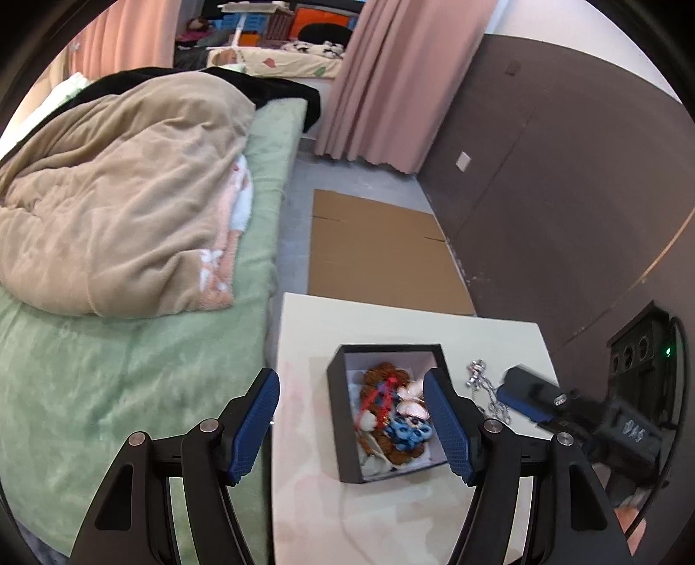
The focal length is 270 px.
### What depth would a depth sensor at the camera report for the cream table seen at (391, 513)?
19.3 centimetres

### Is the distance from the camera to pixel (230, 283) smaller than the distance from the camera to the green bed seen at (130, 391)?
no

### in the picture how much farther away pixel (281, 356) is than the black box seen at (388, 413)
3.5 centimetres

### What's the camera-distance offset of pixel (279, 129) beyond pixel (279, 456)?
42.1 centimetres

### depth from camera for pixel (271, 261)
35.6 centimetres

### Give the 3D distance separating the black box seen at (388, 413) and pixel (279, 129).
74.8 centimetres

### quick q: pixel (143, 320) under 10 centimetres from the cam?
no

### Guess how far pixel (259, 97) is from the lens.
72.1 centimetres

